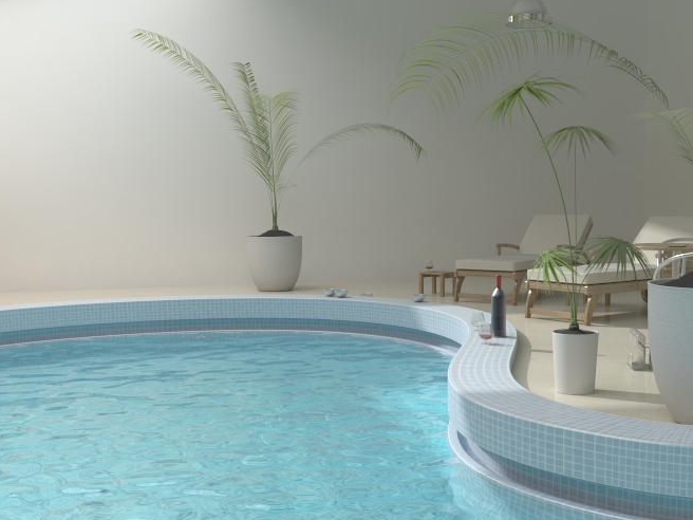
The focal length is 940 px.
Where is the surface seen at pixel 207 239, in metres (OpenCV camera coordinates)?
(-1.74, -0.25, 11.91)

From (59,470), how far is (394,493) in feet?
5.52

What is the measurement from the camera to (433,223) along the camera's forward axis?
12.5m

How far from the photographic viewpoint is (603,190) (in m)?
13.0

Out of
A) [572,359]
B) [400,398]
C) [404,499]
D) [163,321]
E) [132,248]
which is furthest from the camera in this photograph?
[132,248]

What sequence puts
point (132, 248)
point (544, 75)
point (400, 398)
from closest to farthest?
point (400, 398), point (132, 248), point (544, 75)

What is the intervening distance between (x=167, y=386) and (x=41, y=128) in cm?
582

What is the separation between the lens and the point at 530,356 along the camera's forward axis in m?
6.12

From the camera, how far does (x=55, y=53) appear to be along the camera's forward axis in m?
11.4

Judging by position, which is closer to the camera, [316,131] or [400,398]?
[400,398]

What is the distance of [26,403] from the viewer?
6.22 meters

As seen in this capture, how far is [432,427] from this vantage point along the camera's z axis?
5.30 m

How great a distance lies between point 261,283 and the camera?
11.0 metres

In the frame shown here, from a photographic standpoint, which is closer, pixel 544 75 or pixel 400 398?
pixel 400 398

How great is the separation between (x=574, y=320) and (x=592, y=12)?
895 centimetres

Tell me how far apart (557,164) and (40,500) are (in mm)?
9956

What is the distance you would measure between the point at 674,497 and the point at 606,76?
33.3 feet

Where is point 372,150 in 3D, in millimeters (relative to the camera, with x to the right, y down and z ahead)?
(342, -1418, 12281)

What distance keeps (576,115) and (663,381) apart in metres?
9.24

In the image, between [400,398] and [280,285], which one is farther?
[280,285]

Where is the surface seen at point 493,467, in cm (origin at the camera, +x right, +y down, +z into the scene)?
(71, 100, 445)

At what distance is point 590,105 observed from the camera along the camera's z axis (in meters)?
12.9

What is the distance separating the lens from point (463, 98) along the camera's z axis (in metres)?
12.5
